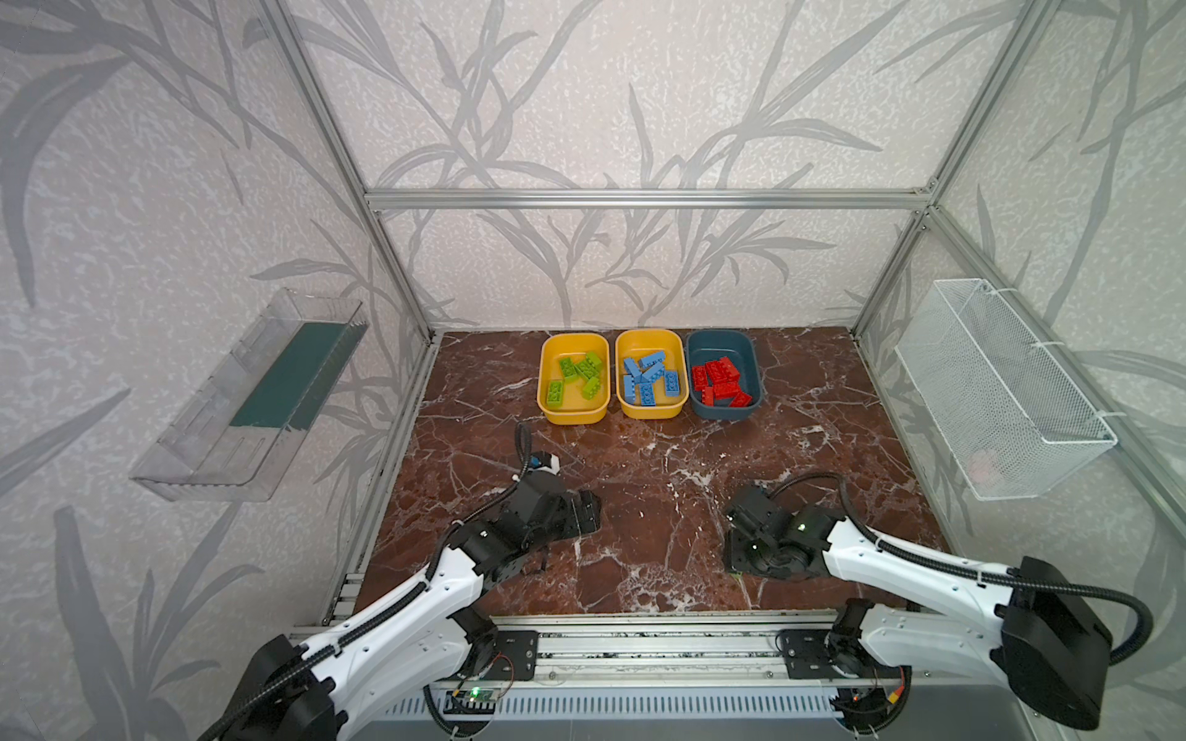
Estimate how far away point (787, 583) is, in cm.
83.1
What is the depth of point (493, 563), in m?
0.562
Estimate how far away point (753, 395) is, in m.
1.060
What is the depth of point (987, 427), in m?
0.807
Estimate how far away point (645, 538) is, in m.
0.878
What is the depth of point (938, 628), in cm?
55.2
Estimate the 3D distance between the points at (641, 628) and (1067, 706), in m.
0.545
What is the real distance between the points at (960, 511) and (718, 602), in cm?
53.6
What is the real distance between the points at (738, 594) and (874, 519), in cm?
32.6
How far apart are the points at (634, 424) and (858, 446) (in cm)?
50.1
